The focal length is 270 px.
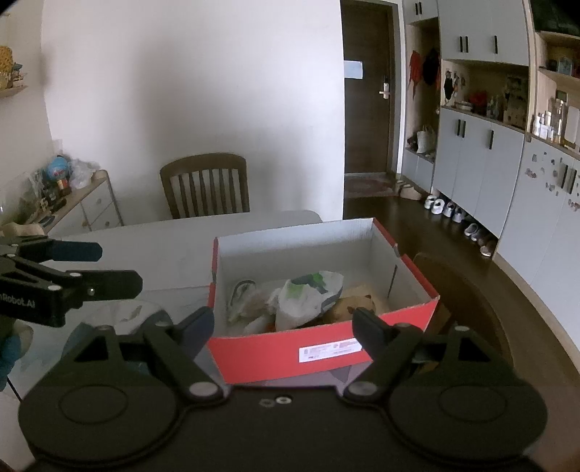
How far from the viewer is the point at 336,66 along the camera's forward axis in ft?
3.359

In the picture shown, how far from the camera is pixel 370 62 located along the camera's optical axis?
2.186 m

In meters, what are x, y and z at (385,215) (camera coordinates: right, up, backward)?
(0.783, 0.285, -2.155)

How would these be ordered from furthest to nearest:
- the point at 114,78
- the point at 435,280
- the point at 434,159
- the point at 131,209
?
the point at 434,159 > the point at 131,209 > the point at 114,78 > the point at 435,280

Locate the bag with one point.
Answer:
(305, 297)

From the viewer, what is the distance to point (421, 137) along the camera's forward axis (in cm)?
218.7

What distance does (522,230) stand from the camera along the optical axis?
46.26 inches

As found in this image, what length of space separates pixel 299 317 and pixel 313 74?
3.746 feet

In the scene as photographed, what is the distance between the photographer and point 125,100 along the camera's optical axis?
925 mm

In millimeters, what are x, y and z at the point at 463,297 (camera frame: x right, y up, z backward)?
(301, -84, -399)

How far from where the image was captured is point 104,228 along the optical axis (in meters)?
1.063

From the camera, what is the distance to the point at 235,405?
50mm

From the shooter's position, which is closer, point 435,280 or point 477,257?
point 435,280

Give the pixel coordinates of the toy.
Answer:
(349, 308)

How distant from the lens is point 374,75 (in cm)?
226.0

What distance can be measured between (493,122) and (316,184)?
4.303 ft

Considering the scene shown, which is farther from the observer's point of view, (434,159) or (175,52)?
(434,159)

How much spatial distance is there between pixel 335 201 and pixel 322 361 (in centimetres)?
117.4

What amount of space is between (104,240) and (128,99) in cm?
74.1
